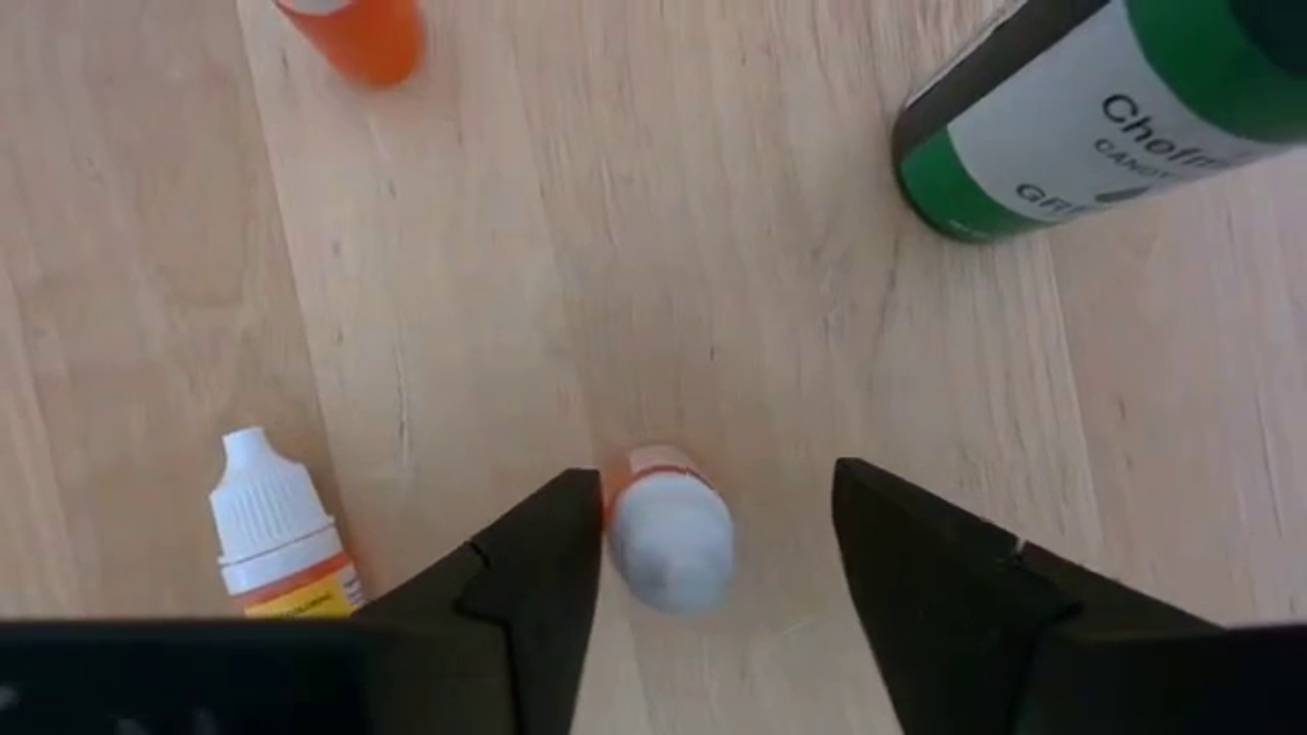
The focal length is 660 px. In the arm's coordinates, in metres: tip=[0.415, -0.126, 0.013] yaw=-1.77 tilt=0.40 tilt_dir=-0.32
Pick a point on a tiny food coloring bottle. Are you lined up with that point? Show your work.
Tiny food coloring bottle: pixel (670, 542)
Spot straight below the gripper: (720, 482)
Offset right in the picture ≈ -0.010 m
Offset up in the picture ≈ -0.005 m
Picture right, in the arm's axes = (cos(yaw), sin(yaw)) = (cos(-1.77), sin(-1.77)) = (-0.198, -0.980)
Picture up, in the arm's axes = (-sin(yaw), cos(yaw)) = (0.980, -0.198)
Move = offset right × picture right + offset up × picture up = -0.010 × (-0.198, -0.980) + (-0.005) × (0.980, -0.198) = (-0.003, 0.011) m
Goal = tip + move = (0.415, -0.126) + (-0.003, 0.011) = (0.412, -0.115) m
Distance to move = √((-0.003)² + 0.011²) = 0.011 m
Lined up (within 0.02 m)? 0.011 < 0.02, so yes
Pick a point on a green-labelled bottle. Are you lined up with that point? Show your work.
Green-labelled bottle: pixel (1081, 113)
Spot straight below the gripper: (720, 482)
Offset right in the picture ≈ 0.038 m
Offset up in the picture ≈ 0.049 m
Picture right, in the arm's axes = (cos(yaw), sin(yaw)) = (cos(-1.77), sin(-1.77)) = (-0.198, -0.980)
Picture up, in the arm's axes = (-sin(yaw), cos(yaw)) = (0.980, -0.198)
Move = offset right × picture right + offset up × picture up = 0.038 × (-0.198, -0.980) + 0.049 × (0.980, -0.198) = (0.040, -0.047) m
Goal = tip + move = (0.415, -0.126) + (0.040, -0.047) = (0.455, -0.173) m
Distance to move = √(0.040² + (-0.047)²) = 0.062 m
Lined up (within 0.02 m)? 0.062 ≥ 0.02, so no
